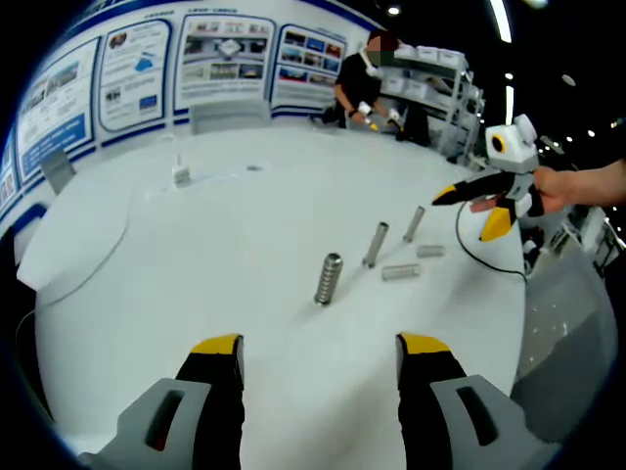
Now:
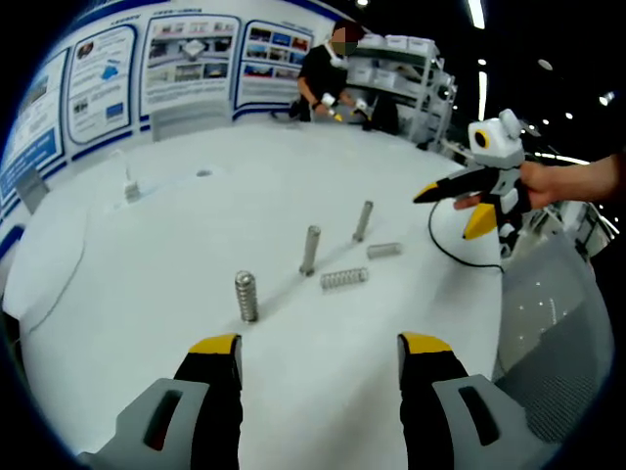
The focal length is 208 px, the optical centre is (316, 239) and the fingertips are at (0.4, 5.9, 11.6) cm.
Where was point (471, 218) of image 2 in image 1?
[487, 221]
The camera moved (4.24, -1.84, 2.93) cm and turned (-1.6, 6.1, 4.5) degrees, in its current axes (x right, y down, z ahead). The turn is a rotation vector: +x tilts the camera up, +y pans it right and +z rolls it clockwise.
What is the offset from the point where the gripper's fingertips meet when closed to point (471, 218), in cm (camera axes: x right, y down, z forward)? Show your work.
Match in image 1: (487, 221)
Lens distortion: too large to triangulate
Depth ≈ 16.9 cm
Right of the camera ≈ 15.9 cm
Down from the camera ≈ -2.1 cm
Offset = (right, down, depth) - fingertips = (15.9, -2.1, 16.9) - (0.4, 5.9, 11.6) = (15.5, -8.0, 5.3) cm
Between the fingers? no
